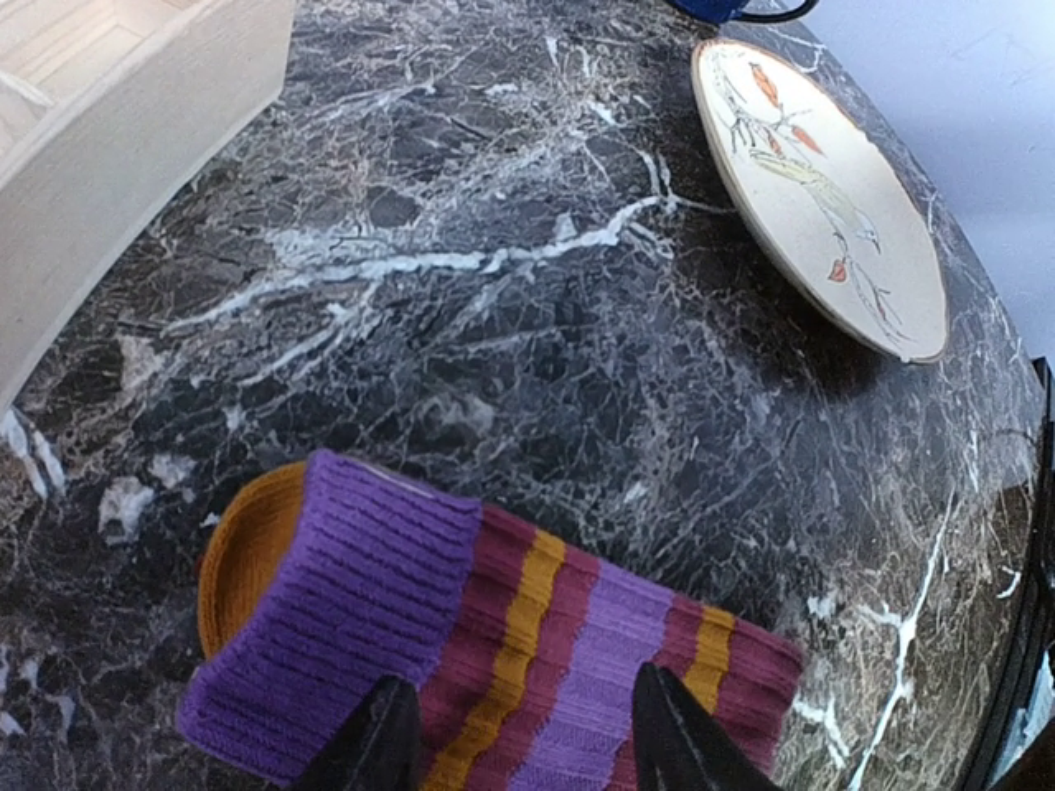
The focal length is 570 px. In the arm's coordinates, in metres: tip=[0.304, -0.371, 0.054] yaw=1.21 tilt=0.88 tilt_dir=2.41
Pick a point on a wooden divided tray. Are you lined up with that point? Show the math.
Wooden divided tray: pixel (122, 91)
Going straight down, the gripper lands at: (479, 680)
Error right in the picture ~ -0.095 m
Error up in the picture ~ 0.107 m
Picture right, in the arm's axes = (cos(yaw), sin(yaw)) = (cos(1.21), sin(1.21)) = (0.353, 0.936)
Picture up, in the arm's axes = (-sin(yaw), cos(yaw)) = (-0.936, 0.353)
Move = error right * picture right + error up * picture up = -0.095 * (0.353, 0.936) + 0.107 * (-0.936, 0.353) = (-0.134, -0.051) m
Goal = tip + move = (0.304, -0.371) + (-0.134, -0.051) = (0.170, -0.422) m
Distance to move = sqrt((-0.134)**2 + (-0.051)**2) = 0.143 m
Lined up (within 0.02 m)? 0.143 >= 0.02, so no
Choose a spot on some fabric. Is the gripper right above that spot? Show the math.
Fabric: pixel (521, 635)
Going straight down, the gripper lands at: (479, 680)
Error right in the picture ~ 0.011 m
Error up in the picture ~ 0.011 m
Picture right, in the arm's axes = (cos(yaw), sin(yaw)) = (cos(1.21), sin(1.21)) = (0.353, 0.936)
Picture up, in the arm's axes = (-sin(yaw), cos(yaw)) = (-0.936, 0.353)
Move = error right * picture right + error up * picture up = 0.011 * (0.353, 0.936) + 0.011 * (-0.936, 0.353) = (-0.006, 0.014) m
Goal = tip + move = (0.304, -0.371) + (-0.006, 0.014) = (0.298, -0.357) m
Distance to move = sqrt((-0.006)**2 + 0.014**2) = 0.015 m
Lined up (within 0.02 m)? 0.015 < 0.02, so yes
